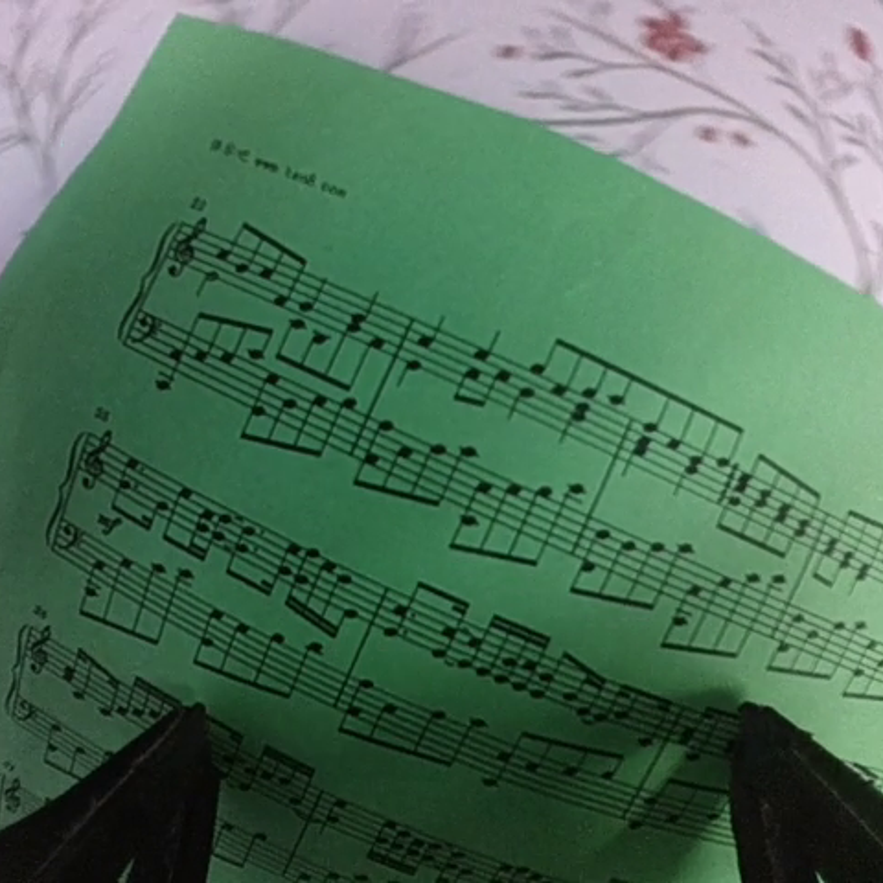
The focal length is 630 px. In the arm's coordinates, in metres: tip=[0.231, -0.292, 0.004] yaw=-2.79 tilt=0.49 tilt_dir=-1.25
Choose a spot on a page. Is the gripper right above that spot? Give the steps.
Page: at (372, 427)
Where the gripper would land: (472, 748)
Offset right in the image ≈ -0.015 m
Offset up in the image ≈ 0.054 m
Image right, in the arm's axes = (cos(yaw), sin(yaw)) = (cos(-2.79), sin(-2.79)) = (-0.939, -0.344)
Image up, in the arm's axes = (-sin(yaw), cos(yaw)) = (0.344, -0.939)
Move = offset right × image right + offset up × image up = -0.015 × (-0.939, -0.344) + 0.054 × (0.344, -0.939) = (0.033, -0.046) m
Target = tip + move = (0.231, -0.292) + (0.033, -0.046) = (0.264, -0.338) m
Distance to move = √(0.033² + (-0.046)²) = 0.057 m
Lined up (within 0.02 m)? 0.057 ≥ 0.02, so no
